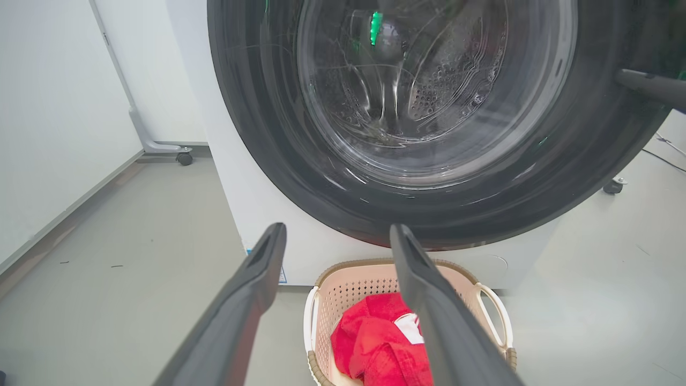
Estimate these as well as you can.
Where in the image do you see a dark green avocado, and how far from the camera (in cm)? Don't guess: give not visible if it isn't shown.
not visible
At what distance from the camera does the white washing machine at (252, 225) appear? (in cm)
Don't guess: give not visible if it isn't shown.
47.6 centimetres
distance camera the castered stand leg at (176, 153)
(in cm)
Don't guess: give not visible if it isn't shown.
101.7 centimetres
